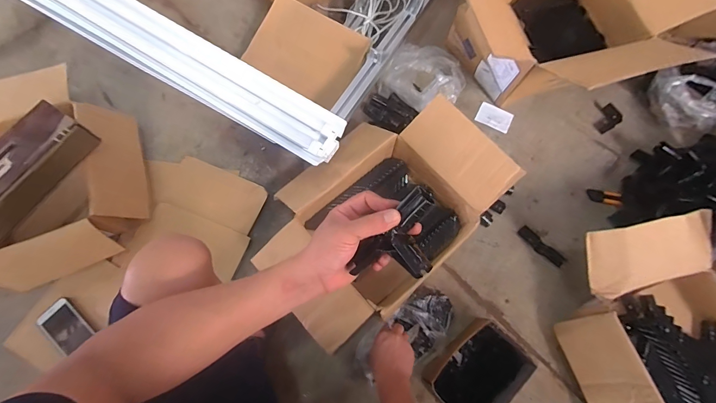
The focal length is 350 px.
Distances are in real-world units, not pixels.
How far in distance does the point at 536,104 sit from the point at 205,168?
0.946 metres

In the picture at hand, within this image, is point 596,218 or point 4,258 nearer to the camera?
point 4,258

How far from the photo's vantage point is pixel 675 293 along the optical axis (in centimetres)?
83.1

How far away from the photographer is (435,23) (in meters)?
1.075

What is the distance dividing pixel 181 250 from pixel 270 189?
481mm

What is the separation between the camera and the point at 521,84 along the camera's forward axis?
826 millimetres

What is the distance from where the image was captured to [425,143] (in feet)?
2.694

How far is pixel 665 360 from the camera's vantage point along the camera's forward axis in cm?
76.9

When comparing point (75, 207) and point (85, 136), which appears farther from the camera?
point (75, 207)

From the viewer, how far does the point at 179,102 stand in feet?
3.269

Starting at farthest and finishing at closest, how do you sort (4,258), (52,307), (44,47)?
1. (44,47)
2. (52,307)
3. (4,258)

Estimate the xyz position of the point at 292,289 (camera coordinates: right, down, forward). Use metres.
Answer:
(-0.078, 0.104, 0.416)

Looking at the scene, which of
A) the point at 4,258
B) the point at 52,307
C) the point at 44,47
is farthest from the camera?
the point at 44,47

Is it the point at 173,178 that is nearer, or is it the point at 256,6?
the point at 173,178

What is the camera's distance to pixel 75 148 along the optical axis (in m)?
0.774

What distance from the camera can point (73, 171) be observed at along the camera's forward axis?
806 mm

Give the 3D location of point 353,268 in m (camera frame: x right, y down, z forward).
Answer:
(-0.006, 0.080, 0.424)

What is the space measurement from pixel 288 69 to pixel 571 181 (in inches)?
32.20

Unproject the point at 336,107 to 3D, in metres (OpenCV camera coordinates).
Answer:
(-0.052, -0.224, 0.840)

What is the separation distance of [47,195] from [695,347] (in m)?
1.468

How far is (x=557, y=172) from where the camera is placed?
0.932 m

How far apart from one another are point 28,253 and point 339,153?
29.21 inches

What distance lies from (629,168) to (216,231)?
110.0cm
